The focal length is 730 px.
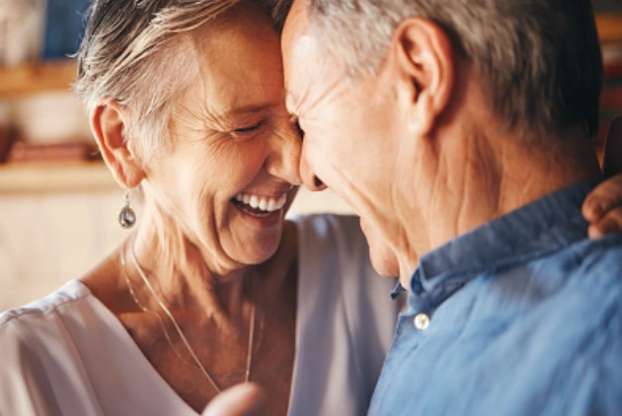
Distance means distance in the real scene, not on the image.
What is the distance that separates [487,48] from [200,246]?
762mm

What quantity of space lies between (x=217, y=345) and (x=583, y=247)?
2.69 feet

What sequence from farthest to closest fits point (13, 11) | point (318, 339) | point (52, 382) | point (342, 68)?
point (13, 11), point (318, 339), point (52, 382), point (342, 68)

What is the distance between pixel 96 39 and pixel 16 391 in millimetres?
630

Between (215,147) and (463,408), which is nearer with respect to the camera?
(463,408)

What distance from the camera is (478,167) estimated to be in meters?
0.89

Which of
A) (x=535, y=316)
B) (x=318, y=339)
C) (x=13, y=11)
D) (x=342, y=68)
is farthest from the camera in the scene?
(x=13, y=11)

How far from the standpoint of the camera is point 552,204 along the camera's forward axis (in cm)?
87

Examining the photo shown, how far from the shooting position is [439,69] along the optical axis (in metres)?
0.87

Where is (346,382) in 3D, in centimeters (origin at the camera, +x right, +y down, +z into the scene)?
(7, 33, 139)

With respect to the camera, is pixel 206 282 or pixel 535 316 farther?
pixel 206 282

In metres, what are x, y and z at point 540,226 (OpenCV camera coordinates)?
(0.27, 0.02, 0.87)

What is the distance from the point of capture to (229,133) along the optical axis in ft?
4.23

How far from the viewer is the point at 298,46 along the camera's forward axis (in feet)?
3.50

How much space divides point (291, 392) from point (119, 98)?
2.08ft

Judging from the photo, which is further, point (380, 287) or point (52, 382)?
point (380, 287)

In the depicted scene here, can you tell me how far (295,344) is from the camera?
1.46 m

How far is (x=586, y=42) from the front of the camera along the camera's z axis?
0.91 meters

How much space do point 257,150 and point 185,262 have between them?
294 mm

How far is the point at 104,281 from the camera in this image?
140 cm

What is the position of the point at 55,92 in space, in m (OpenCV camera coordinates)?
(-1.18, -0.54, 3.36)

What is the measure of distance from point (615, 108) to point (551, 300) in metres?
1.88

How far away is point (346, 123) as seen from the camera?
3.16 feet
